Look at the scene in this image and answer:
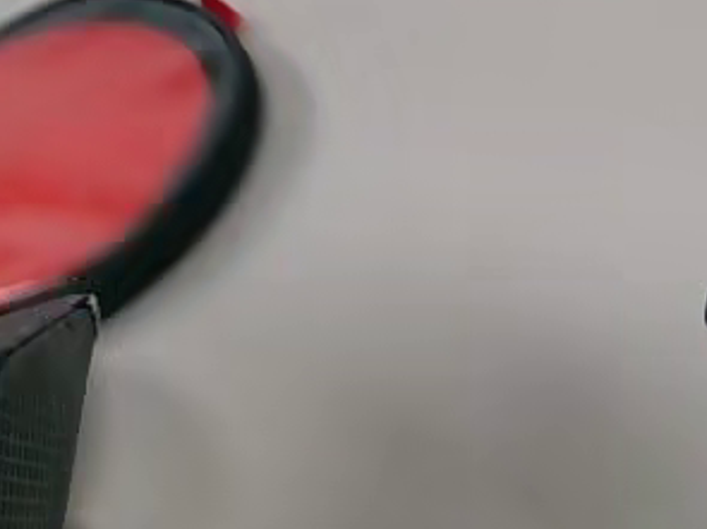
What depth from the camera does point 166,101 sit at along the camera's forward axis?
300 mm

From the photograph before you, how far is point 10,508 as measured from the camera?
0.08m

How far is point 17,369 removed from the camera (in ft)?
0.26

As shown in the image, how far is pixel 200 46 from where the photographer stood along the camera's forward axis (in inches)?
12.34
